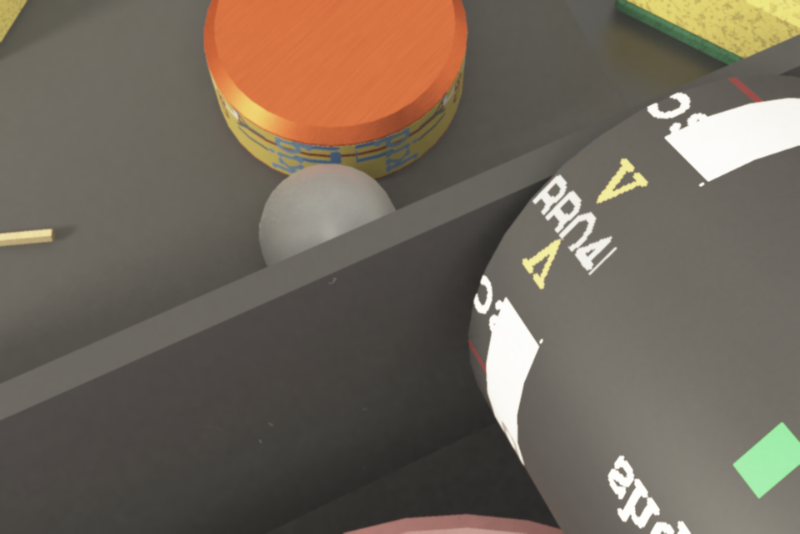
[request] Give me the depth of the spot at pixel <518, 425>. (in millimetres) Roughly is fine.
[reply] 165
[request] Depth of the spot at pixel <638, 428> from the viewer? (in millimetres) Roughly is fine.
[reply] 136
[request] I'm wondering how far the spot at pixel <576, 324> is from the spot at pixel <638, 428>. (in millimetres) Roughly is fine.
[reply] 19
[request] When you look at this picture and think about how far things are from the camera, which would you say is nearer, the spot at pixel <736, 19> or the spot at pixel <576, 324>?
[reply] spot at pixel <576, 324>
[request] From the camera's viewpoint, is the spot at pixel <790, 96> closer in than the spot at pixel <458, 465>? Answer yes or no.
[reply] Yes.
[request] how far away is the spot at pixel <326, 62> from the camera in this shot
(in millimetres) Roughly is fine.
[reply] 334
